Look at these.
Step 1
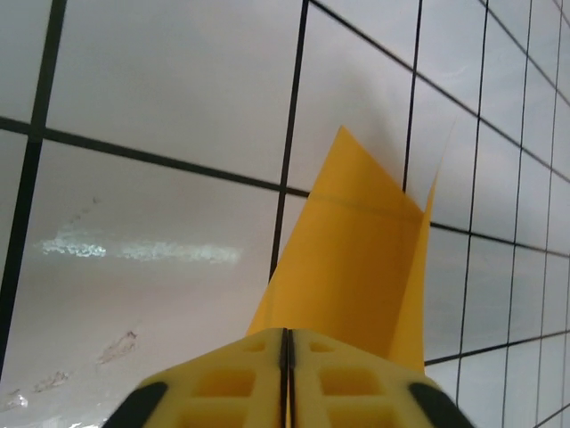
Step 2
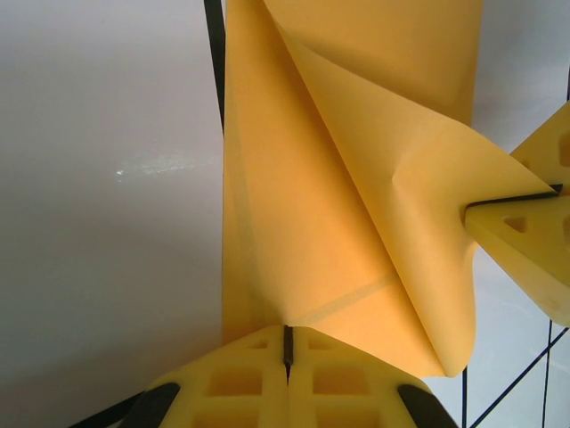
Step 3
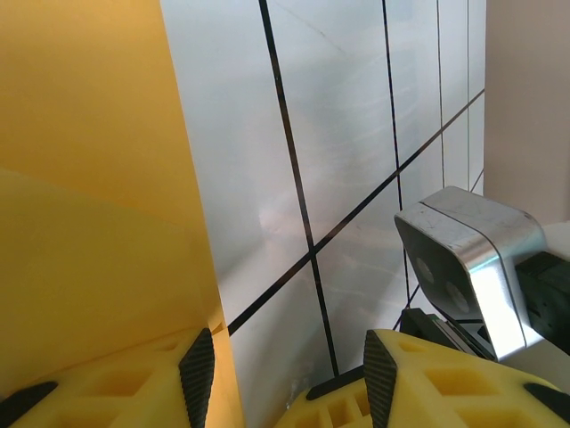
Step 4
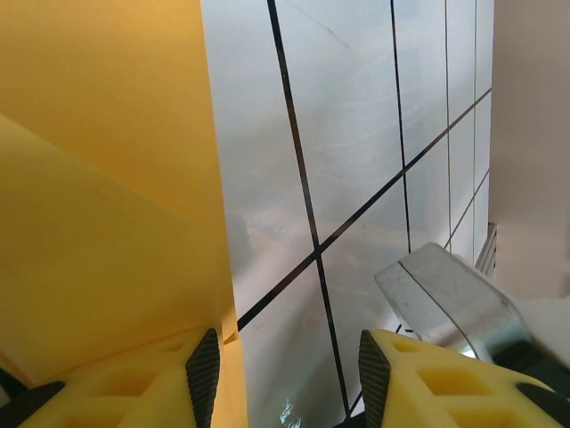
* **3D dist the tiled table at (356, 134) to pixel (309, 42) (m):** 0.050
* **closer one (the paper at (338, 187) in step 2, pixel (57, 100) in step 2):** pixel (57, 100) in step 2
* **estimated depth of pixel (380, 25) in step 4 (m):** 0.172
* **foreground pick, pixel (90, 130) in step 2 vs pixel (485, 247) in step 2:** pixel (90, 130) in step 2
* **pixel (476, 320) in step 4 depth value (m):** 0.083
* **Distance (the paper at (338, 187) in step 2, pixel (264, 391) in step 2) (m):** 0.058
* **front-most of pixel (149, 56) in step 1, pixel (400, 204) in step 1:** pixel (149, 56) in step 1
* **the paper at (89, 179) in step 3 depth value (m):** 0.071
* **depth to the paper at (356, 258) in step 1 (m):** 0.204
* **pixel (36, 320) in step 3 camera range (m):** 0.066
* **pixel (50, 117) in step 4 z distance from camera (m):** 0.065
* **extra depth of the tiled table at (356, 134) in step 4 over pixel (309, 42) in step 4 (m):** 0.035
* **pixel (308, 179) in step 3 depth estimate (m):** 0.141
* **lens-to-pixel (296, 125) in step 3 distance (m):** 0.132
